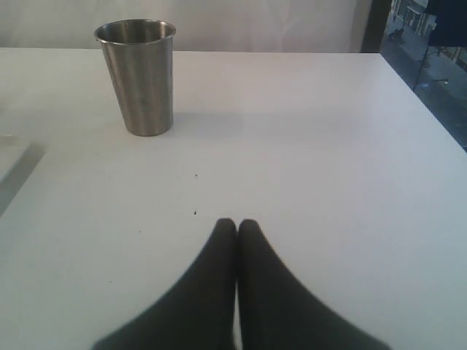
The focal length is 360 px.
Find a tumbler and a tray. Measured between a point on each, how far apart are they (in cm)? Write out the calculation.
Tumbler: pixel (139, 76), depth ≈ 39.8 cm
Tray: pixel (12, 168), depth ≈ 38.9 cm
Difference in the image plane ≈ 16.8 cm
Depth difference = 39.8 − 38.9 = 0.9 cm
Straight-line distance = √(difference in the image plane² + depth difference²) = √(16.8² + 0.9²) = 16.8 cm
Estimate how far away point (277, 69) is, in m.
0.65
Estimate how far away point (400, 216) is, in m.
0.34
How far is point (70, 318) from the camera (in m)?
0.26
